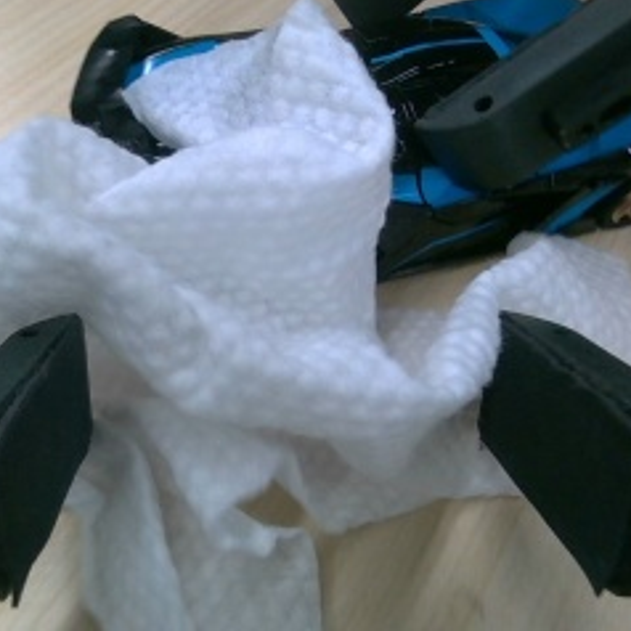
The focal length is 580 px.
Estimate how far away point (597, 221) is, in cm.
13.2
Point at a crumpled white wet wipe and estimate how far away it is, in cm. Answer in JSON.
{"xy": [226, 300], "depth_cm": 8.0}
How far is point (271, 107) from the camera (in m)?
0.086
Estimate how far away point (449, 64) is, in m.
0.117
